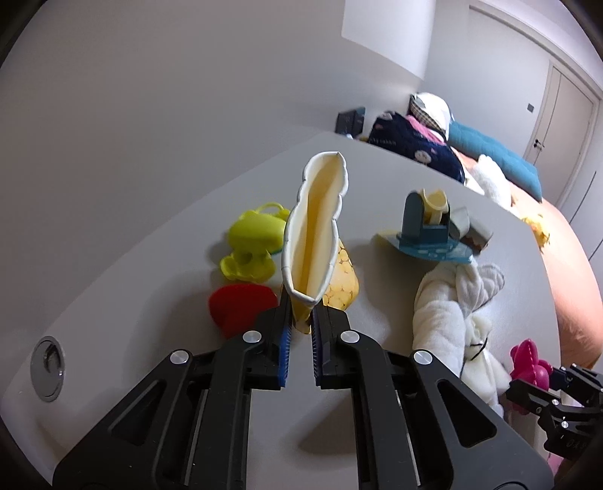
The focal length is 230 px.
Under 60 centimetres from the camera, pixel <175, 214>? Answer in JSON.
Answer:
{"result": true}
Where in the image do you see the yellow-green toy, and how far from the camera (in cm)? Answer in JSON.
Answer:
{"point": [256, 234], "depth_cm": 17.8}
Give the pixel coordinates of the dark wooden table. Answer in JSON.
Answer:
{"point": null}
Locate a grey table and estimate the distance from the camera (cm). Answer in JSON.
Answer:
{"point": [150, 264], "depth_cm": 17.8}
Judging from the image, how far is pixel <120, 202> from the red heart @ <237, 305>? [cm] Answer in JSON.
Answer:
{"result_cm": 14.4}
